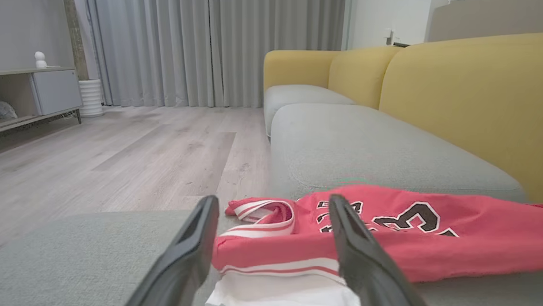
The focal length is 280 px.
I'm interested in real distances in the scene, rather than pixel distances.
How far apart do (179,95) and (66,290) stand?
3564 millimetres

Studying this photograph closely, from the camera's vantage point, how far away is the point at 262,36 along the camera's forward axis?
344.6 cm

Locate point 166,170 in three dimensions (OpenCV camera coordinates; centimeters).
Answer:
(-57.6, 9.7, 153.4)

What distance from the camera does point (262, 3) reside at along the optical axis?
11.008ft

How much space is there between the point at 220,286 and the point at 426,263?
17.8 cm

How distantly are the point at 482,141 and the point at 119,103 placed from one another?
3.77 metres

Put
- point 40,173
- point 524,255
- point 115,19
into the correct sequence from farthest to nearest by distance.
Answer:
point 115,19
point 40,173
point 524,255

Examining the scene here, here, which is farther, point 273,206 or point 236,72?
point 236,72

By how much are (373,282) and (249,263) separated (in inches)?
7.72

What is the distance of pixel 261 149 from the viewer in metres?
1.92

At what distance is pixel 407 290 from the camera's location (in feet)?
0.21

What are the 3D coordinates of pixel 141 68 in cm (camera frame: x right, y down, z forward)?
(-156.7, -100.8, 346.2)

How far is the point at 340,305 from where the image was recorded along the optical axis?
212 millimetres

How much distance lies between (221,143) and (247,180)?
2.297 ft

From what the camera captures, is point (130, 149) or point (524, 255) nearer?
point (524, 255)

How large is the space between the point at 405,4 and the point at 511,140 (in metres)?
1.57

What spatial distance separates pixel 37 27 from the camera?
2524 millimetres

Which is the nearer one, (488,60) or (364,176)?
(364,176)

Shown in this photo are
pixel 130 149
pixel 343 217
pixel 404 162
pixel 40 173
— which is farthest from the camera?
pixel 130 149

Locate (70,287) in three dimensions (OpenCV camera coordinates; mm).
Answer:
(-189, 126, 246)

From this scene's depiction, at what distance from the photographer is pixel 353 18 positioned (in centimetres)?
307.1

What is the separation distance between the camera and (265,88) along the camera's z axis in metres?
2.90

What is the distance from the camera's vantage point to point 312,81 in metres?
2.75
